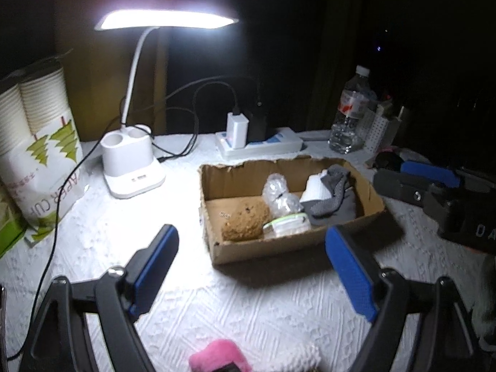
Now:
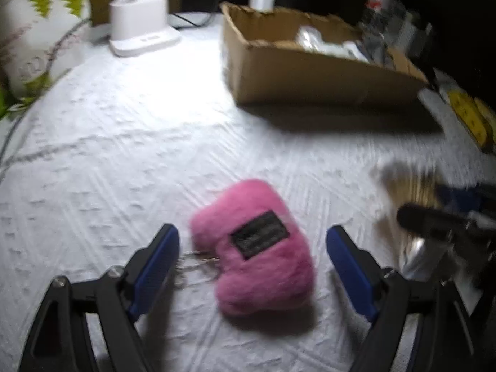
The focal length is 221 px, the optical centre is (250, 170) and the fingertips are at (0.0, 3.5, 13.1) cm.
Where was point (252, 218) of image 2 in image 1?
[223, 366]
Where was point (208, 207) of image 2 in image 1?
[199, 352]
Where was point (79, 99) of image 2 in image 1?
[90, 247]
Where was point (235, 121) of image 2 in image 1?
[213, 284]
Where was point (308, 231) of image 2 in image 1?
[262, 359]
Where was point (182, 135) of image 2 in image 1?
[176, 297]
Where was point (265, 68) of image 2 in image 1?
[232, 251]
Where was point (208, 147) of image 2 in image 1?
[194, 306]
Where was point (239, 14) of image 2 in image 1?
[212, 171]
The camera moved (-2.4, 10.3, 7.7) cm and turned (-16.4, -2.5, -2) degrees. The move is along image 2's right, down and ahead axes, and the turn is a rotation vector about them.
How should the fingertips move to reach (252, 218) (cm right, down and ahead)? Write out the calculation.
In image 1: (223, 366)
Lens distortion: too large to triangulate
Depth ≈ 10.3 cm
Right of the camera = (x − centre x) × depth / focal length = (252 − 250) × 10.3 / 221 = 0.1 cm
Down from the camera = (y − centre y) × depth / focal length = (218 − 170) × 10.3 / 221 = 2.2 cm
From the fingertips = (right, down, depth) − fingertips = (0.1, 2.2, 10.3) − (0.0, 3.5, 13.1) = (0.1, -1.3, -2.8) cm
If I closed now, would that point be between the fingertips? no
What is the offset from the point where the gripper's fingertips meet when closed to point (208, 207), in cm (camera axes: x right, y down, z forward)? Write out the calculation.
In image 1: (199, 352)
Lens distortion: too large to triangulate
Depth ≈ 11.6 cm
Right of the camera = (x − centre x) × depth / focal length = (208 − 250) × 11.6 / 221 = -2.2 cm
Down from the camera = (y − centre y) × depth / focal length = (207 − 170) × 11.6 / 221 = 1.9 cm
From the fingertips = (right, down, depth) − fingertips = (-2.2, 1.9, 11.6) − (0.0, 3.5, 13.1) = (-2.2, -1.6, -1.5) cm
If I closed now, would that point be between the fingertips? maybe
